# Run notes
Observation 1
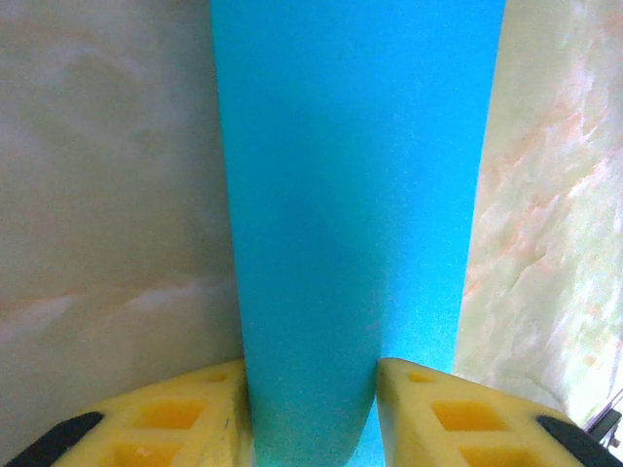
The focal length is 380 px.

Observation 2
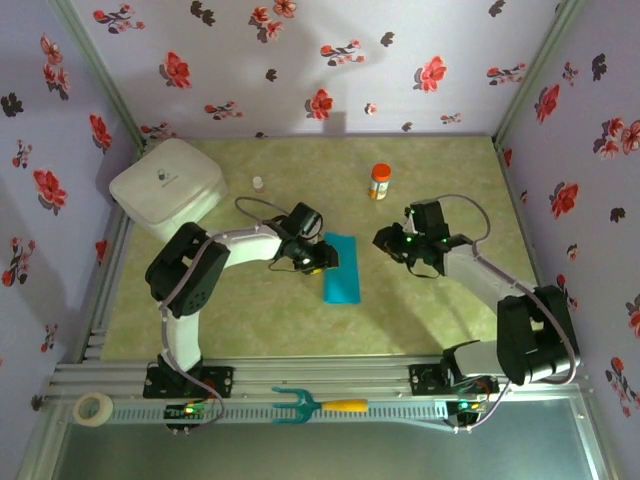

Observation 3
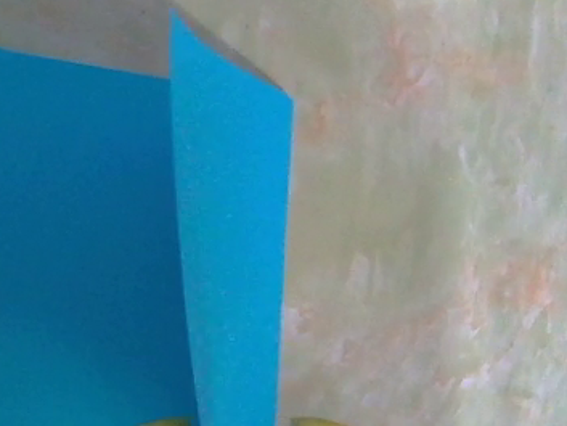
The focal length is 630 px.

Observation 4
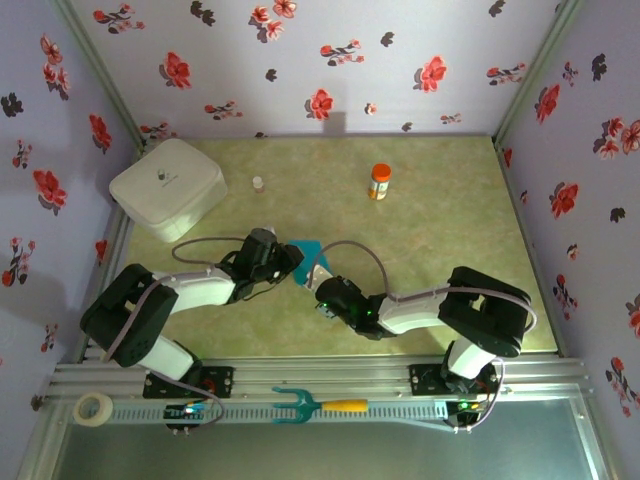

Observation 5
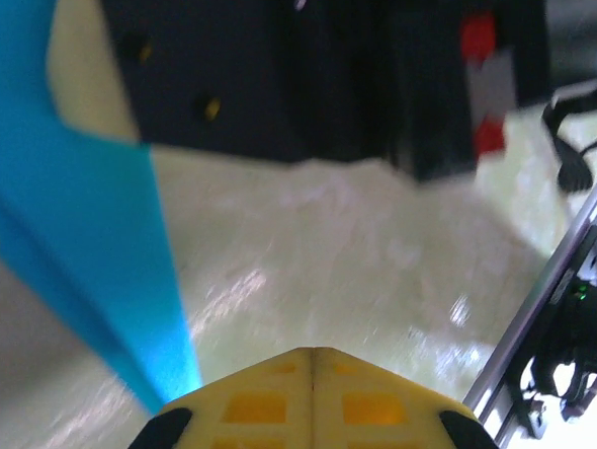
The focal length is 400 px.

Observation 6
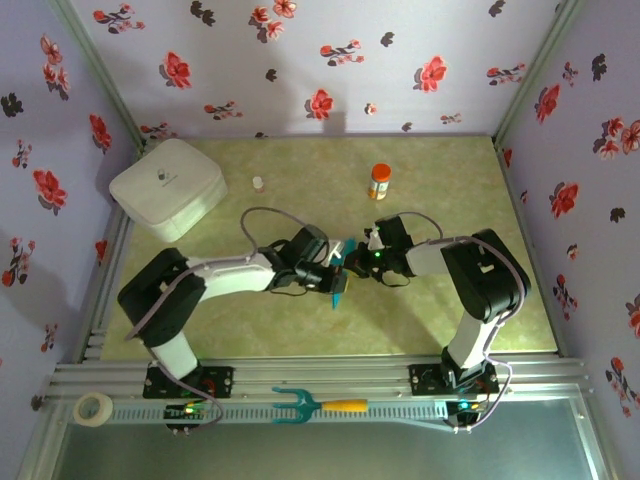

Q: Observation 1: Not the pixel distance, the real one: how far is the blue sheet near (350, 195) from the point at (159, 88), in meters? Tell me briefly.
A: 0.039 metres
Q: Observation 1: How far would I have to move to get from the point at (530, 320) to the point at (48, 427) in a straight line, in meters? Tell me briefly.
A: Roughly 0.196 metres in a straight line.
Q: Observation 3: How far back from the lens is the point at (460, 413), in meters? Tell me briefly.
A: 0.304 metres from the camera.
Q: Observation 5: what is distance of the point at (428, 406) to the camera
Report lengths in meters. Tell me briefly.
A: Depth: 0.065 metres.
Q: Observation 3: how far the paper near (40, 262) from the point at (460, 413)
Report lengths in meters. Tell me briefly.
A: Just about 0.244 metres.
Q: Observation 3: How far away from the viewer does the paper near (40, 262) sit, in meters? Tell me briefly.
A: 0.115 metres.
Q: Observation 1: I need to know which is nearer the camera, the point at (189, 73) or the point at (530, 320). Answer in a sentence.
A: The point at (189, 73) is closer to the camera.
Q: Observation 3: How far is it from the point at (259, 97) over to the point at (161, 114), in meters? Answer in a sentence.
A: My estimate is 0.033 metres.
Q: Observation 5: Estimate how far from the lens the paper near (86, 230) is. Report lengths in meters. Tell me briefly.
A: About 0.111 metres from the camera.
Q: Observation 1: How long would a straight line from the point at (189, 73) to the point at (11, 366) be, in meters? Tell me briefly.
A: Somewhere around 0.057 metres.
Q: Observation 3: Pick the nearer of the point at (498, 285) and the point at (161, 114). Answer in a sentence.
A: I'd say the point at (161, 114).
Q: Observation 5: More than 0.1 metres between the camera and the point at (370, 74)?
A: No
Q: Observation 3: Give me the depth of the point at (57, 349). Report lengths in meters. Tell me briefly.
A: About 0.120 metres from the camera.
